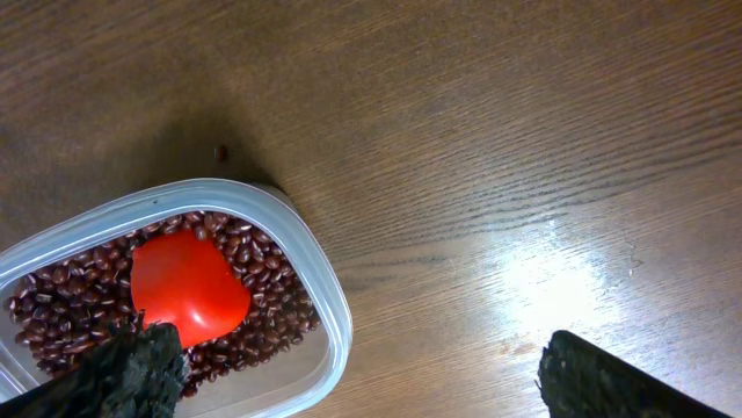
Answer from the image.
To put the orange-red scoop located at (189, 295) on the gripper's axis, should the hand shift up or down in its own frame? down
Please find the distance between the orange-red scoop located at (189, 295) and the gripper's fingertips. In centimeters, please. about 10.9cm
